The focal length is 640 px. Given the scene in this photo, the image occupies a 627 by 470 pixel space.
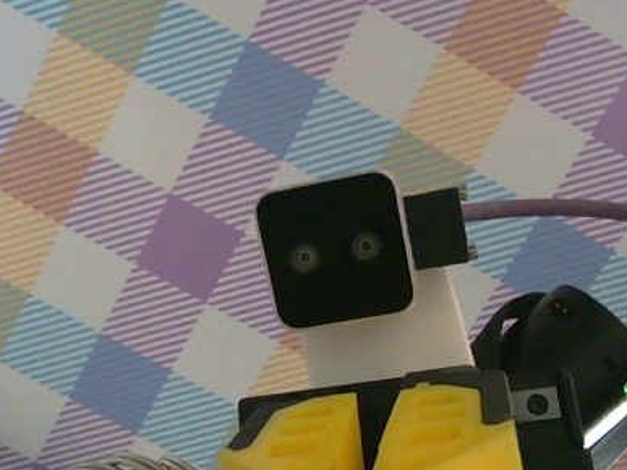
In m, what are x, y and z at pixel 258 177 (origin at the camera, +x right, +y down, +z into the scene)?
(-0.057, -0.059, 0.675)

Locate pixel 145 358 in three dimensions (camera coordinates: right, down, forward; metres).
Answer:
(-0.186, 0.138, 0.705)

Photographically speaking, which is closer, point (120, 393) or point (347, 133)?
point (347, 133)

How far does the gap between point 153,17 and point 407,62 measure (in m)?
0.261

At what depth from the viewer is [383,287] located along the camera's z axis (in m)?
0.177

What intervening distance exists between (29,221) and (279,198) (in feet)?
1.956

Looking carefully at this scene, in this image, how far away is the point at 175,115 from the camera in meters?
0.674

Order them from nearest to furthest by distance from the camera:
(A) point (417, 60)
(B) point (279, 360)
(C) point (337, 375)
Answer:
(C) point (337, 375) → (A) point (417, 60) → (B) point (279, 360)

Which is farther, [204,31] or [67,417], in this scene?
[67,417]

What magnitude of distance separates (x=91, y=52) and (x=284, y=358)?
14.85 inches

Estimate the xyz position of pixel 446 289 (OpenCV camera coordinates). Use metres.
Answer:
(0.039, 0.016, 0.185)

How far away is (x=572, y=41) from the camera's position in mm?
639

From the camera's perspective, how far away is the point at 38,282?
70.4 centimetres

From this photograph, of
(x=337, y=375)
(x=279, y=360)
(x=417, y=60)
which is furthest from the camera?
(x=279, y=360)

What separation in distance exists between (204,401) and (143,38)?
1.281 feet

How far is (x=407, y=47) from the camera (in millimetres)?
650

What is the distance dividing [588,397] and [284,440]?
0.148 m

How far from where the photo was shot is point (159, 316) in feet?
2.294

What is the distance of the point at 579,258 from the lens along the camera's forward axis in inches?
26.13

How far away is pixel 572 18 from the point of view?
0.636 meters

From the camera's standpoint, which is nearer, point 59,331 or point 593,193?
point 593,193

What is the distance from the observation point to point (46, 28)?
0.672 m

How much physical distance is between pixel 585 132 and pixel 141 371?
0.540 m
